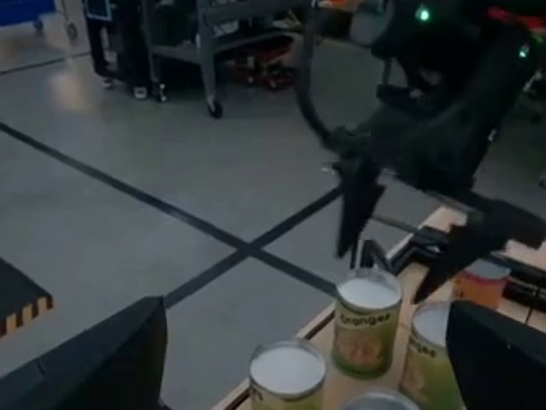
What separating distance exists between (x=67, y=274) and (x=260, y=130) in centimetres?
189.3

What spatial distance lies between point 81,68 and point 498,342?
548.7cm

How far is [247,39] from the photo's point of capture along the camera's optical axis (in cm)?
448.3

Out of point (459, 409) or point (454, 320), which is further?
point (459, 409)

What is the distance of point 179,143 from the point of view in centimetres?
353.1

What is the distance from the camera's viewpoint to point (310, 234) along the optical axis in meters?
2.535

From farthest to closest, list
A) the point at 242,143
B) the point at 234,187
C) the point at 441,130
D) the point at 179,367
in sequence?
1. the point at 242,143
2. the point at 234,187
3. the point at 179,367
4. the point at 441,130

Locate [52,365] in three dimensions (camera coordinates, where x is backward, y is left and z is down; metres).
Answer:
(-0.073, 0.031, 0.023)

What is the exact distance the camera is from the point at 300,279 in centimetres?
222.0

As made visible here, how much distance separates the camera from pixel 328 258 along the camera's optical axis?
2345mm

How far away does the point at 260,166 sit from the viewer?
322.6 centimetres

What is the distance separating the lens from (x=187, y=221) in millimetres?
2633

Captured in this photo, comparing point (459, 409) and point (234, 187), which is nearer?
point (459, 409)

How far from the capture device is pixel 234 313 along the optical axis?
6.636 ft

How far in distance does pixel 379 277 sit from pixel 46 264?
81.68 inches

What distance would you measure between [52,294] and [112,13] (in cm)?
300.6

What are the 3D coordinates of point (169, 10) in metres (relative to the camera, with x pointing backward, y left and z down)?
(-4.333, 0.839, -1.567)

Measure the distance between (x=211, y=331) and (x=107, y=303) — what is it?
0.457 meters

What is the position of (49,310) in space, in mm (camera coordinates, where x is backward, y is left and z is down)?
(-2022, 875, 412)

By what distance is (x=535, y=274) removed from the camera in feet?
2.570

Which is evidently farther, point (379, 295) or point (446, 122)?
point (379, 295)

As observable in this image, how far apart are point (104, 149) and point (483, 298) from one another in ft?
10.180

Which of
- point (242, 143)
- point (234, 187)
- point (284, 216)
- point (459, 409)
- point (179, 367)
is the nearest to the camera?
point (459, 409)
